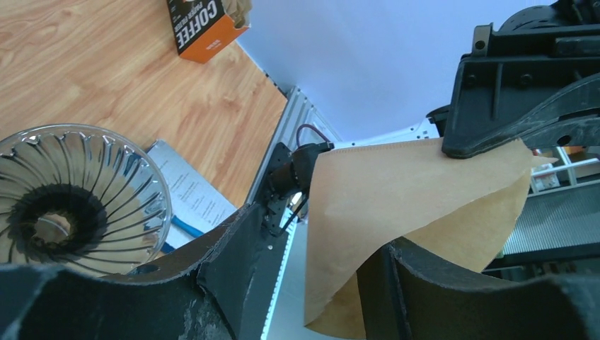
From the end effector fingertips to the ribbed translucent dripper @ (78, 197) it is 19.5 centimetres.
